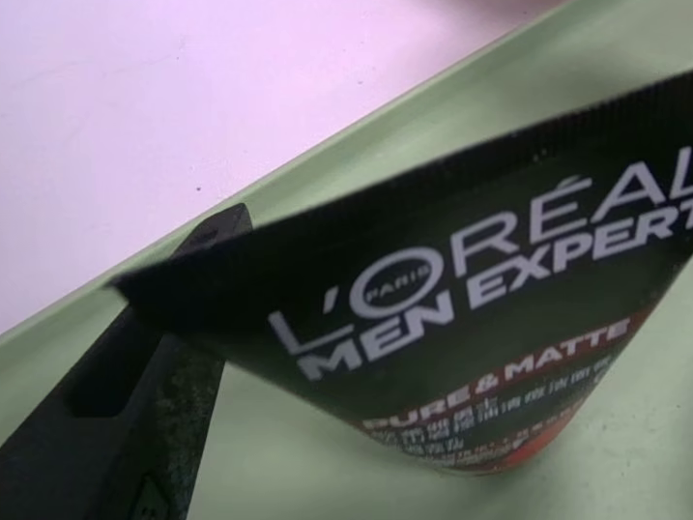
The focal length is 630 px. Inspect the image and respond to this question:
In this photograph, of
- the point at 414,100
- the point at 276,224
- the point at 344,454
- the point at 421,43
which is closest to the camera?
the point at 276,224

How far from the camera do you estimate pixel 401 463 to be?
6.66 inches

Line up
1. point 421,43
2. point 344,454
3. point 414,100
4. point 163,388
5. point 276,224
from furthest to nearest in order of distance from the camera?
point 421,43 → point 414,100 → point 344,454 → point 163,388 → point 276,224

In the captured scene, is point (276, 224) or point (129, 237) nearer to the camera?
point (276, 224)

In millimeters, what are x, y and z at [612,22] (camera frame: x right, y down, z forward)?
(98, -87, 216)

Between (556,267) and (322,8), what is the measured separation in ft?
0.644

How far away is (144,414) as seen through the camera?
0.264 feet

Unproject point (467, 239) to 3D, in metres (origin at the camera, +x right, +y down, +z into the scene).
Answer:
(0.013, -0.002, 0.063)

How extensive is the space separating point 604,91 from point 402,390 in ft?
0.538

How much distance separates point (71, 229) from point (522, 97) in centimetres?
15.7

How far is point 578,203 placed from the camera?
0.209 feet

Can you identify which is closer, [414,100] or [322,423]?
[322,423]

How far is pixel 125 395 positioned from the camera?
8.4 centimetres

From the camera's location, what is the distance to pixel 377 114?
8.03 inches

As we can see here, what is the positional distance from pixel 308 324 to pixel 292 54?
0.186 metres

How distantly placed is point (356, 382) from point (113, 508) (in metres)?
0.030

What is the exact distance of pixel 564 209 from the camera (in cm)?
6.4

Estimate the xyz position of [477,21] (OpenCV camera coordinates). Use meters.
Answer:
(0.049, -0.089, 0.227)

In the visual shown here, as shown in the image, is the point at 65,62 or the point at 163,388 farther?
the point at 65,62

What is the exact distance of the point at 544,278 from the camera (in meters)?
0.074

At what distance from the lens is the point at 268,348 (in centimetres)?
6.8

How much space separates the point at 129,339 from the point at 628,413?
134 mm

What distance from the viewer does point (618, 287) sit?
81mm
